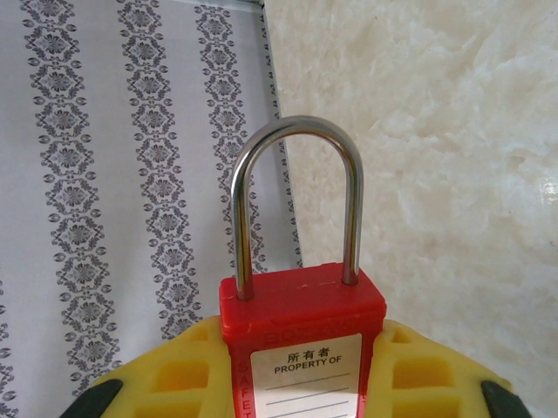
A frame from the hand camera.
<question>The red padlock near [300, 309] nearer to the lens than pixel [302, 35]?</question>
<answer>yes</answer>
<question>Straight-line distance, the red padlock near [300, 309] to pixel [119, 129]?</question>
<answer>57.5 centimeters</answer>
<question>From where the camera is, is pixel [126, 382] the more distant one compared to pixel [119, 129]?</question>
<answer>no</answer>
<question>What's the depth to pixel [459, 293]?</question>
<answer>32.5 centimeters</answer>
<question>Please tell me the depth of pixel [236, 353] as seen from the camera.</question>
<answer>7.7 centimeters</answer>
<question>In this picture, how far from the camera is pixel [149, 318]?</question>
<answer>55.6 centimeters</answer>
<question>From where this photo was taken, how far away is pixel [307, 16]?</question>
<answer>48.9 centimeters</answer>
